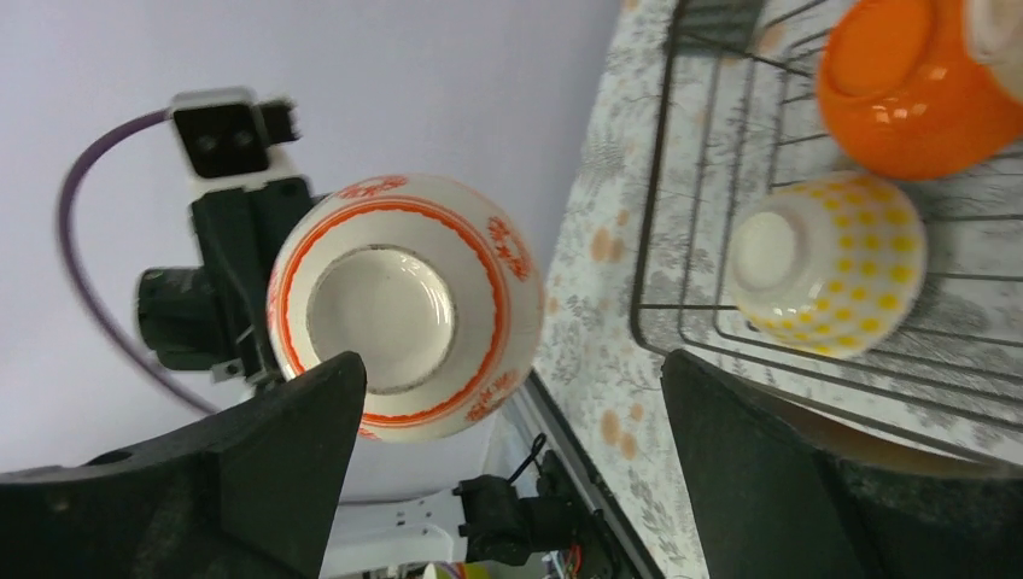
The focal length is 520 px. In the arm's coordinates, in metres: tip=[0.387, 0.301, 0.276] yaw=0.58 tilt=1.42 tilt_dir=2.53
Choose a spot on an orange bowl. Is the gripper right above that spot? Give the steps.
Orange bowl: at (922, 117)
Spot straight below the gripper: right of the picture
Gap right in the picture: about 0.014 m, ignoring height (the point only appears left of the landing spot because of the viewpoint)
Gap up in the picture: about 0.129 m
Picture right, in the arm's axes = (cos(yaw), sin(yaw)) = (cos(0.58), sin(0.58)) = (0.836, 0.548)
Picture up, in the arm's axes = (-sin(yaw), cos(yaw)) = (-0.548, 0.836)
Move = gap right * picture right + gap up * picture up = 0.014 * (0.836, 0.548) + 0.129 * (-0.548, 0.836) = (-0.059, 0.116) m
Target = tip + move = (0.387, 0.301) + (-0.059, 0.116) = (0.328, 0.417) m
Distance to move = sqrt((-0.059)^2 + 0.116^2) = 0.130 m
Lined up (within 0.02 m)? 0.130 >= 0.02, so no
